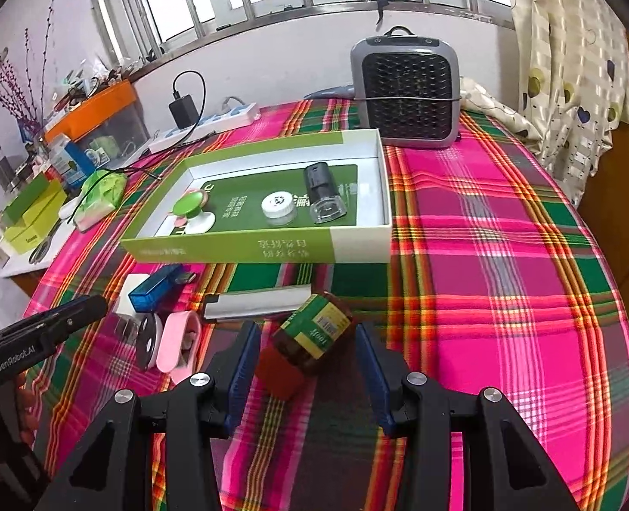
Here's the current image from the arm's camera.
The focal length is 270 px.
estimated 3D distance, the spot at column 100, row 404 to the spot at column 204, row 176	11in
the spot at column 100, row 404 range from camera	5in
distance from the spot at column 411, row 424 to the spot at column 310, row 285	4in
range to the spot at column 310, row 285	6in
the spot at column 298, row 218 distance from the spot at column 487, row 229	6in
farther one between the spot at column 204, row 176 and the spot at column 411, row 424	the spot at column 204, row 176
the spot at column 487, row 229 distance from viewpoint	7in
sensor-to-spot at column 527, row 337 distance	5in
